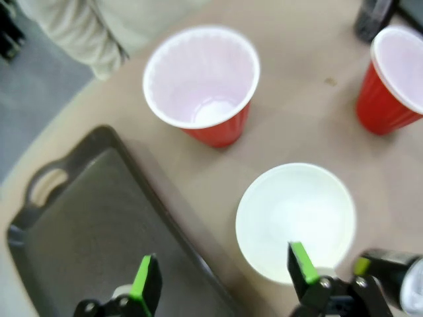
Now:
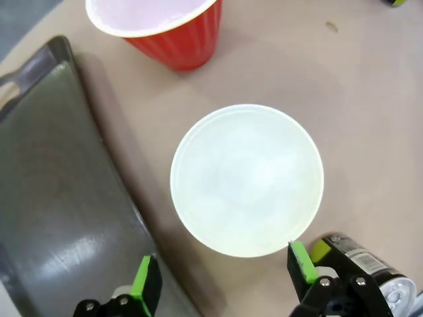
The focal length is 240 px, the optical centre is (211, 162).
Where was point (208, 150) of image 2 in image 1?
[263, 206]
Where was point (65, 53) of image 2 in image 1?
[112, 140]
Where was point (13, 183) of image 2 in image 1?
[70, 262]
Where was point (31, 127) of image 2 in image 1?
[84, 210]
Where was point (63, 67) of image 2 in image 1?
[110, 153]
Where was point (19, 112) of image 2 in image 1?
[68, 196]
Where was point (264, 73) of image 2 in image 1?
[288, 136]
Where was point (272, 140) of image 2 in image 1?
[310, 188]
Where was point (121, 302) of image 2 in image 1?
on the gripper
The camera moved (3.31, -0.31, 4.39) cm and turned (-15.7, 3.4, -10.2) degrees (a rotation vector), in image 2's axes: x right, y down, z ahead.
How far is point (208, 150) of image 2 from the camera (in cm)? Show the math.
Match in image 1: (263, 206)
Lens distortion: small
With the camera's turn undone = (263, 206) rotated by (15.7, -3.4, 10.2) degrees = (245, 147)
Disparity in x = 245 − 208 = 37 px
Pixels from centre = 245 − 211 = 34 px
Depth = (focal length × move right − pixels from centre × move ahead) ÷ disparity = (240 × 3.31 − 34 × 4.39) ÷ 37 = (794.4 − 149.26) ÷ 37 = 645.14 ÷ 37 = 17.4 cm
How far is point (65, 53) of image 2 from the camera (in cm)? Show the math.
Match in image 1: (112, 140)
Lens distortion: too large to triangulate
Depth ≈ 22.2 cm
